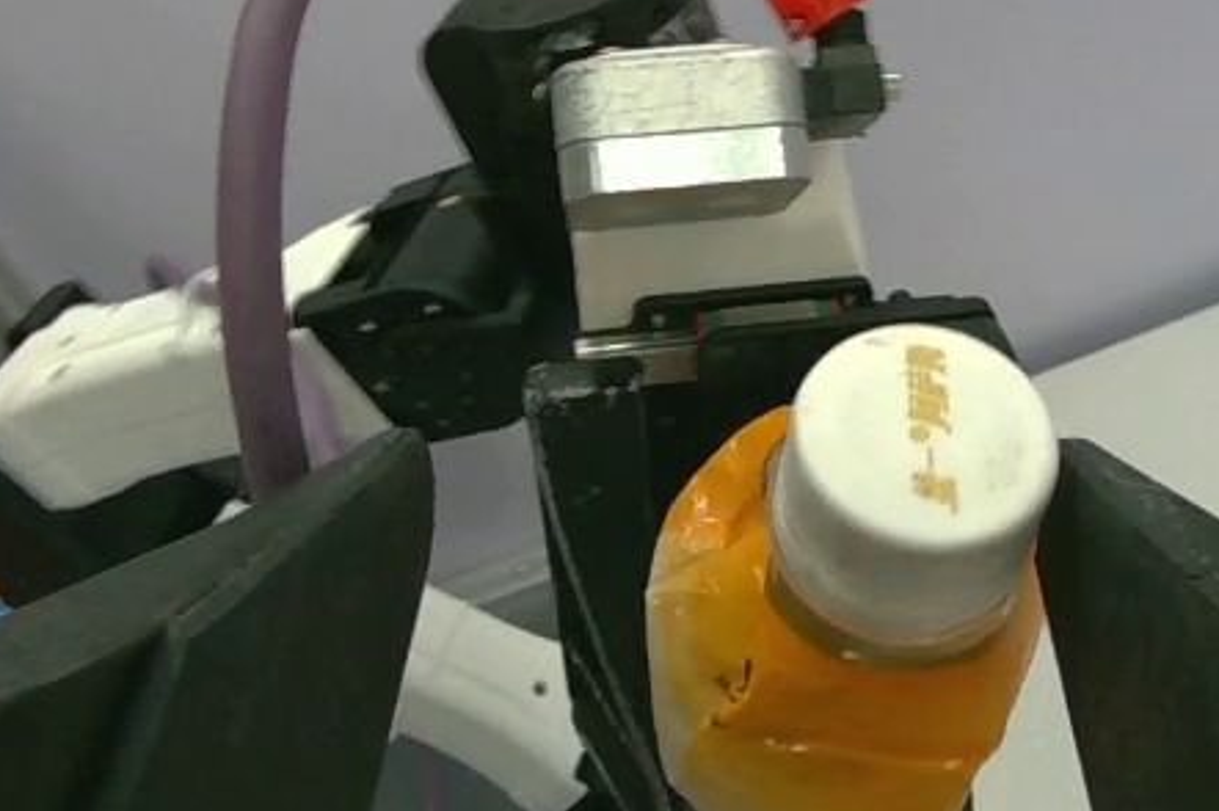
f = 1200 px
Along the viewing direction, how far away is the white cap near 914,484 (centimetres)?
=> 12.5 centimetres
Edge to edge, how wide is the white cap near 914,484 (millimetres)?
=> 28 millimetres
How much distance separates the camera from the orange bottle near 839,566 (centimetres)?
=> 12.8 centimetres
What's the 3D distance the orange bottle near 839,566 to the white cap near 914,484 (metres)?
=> 0.013 metres
